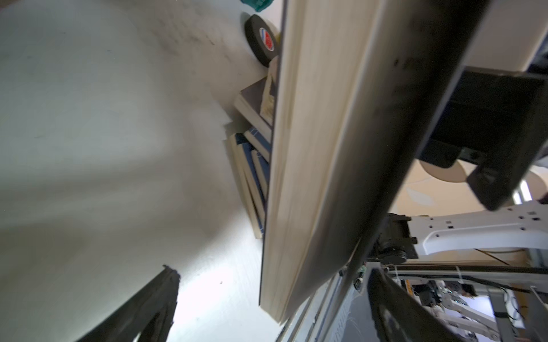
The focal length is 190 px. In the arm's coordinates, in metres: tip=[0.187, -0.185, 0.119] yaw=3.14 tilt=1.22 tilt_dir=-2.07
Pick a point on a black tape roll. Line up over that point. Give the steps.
Black tape roll: pixel (262, 41)
Spot straight below the gripper: (165, 280)
Gap right in the picture ≈ 0.063 m
Gap up in the picture ≈ 0.366 m
Picture right, in the arm's axes = (cos(yaw), sin(yaw)) = (cos(3.14), sin(3.14)) = (-1.000, 0.002)
Picture up, in the arm's axes = (-sin(yaw), cos(yaw)) = (-0.002, -1.000)
Move = gap right × picture right + gap up × picture up = 0.063 × (-1.000, 0.002) + 0.366 × (-0.002, -1.000) = (-0.064, -0.366) m
New position = tip + move = (0.187, -0.185) + (-0.064, -0.366) = (0.123, -0.551) m
Length of the move = √((-0.064)² + (-0.366)²) = 0.372 m
Already lined up (within 0.02 m)? 0.372 ≥ 0.02, so no
